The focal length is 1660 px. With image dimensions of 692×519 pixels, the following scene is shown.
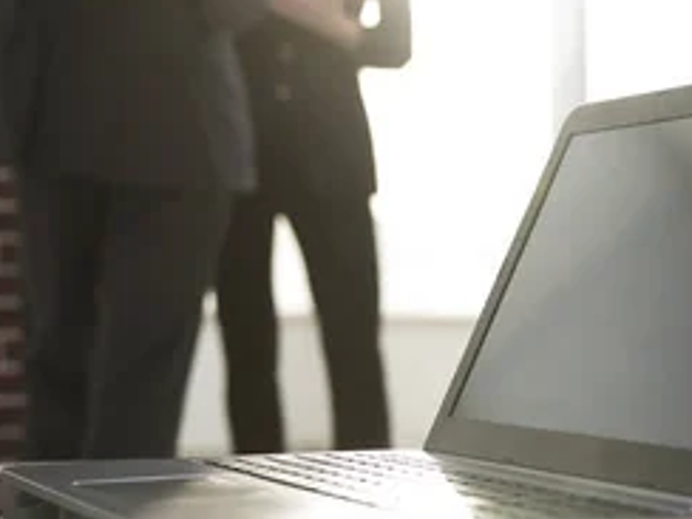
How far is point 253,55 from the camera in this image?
9.18 ft

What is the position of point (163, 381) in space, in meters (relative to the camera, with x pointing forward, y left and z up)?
(2.22, 0.24, -0.16)

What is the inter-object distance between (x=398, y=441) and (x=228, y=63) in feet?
10.1

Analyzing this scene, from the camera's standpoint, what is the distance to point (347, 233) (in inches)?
112

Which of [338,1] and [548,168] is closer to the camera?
[548,168]

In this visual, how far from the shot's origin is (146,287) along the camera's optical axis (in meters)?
2.20

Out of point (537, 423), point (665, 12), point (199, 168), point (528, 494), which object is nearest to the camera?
point (528, 494)

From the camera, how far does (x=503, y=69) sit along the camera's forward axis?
203 inches

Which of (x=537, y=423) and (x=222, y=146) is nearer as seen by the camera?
(x=537, y=423)

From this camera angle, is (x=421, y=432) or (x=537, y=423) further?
(x=421, y=432)

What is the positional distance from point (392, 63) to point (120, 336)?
0.92 m

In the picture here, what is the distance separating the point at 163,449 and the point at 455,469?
1.22 meters

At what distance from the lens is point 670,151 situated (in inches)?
41.4

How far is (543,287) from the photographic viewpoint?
44.2 inches

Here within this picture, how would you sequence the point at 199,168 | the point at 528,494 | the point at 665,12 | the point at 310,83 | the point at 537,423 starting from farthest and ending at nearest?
the point at 665,12, the point at 310,83, the point at 199,168, the point at 537,423, the point at 528,494

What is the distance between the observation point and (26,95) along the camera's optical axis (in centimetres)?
219

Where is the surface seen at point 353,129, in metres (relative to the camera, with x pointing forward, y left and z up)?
(2.82, -0.01, 0.22)

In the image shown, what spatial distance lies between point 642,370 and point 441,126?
178 inches

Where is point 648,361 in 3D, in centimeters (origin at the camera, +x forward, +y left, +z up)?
(97, -18, -6)

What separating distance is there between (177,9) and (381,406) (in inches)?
37.2

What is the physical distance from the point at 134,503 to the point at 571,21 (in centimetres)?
413

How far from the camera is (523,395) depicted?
3.56ft

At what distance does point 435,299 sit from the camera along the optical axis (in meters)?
5.39
